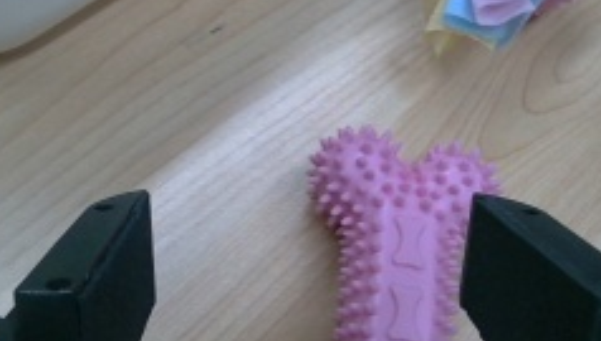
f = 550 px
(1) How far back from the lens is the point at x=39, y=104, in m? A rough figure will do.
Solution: 0.19
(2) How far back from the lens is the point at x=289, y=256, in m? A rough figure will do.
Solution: 0.18
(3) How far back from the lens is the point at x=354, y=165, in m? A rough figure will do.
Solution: 0.16
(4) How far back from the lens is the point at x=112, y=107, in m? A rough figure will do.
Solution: 0.20
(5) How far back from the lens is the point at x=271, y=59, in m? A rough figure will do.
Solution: 0.21
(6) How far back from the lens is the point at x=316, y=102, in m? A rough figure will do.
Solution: 0.21
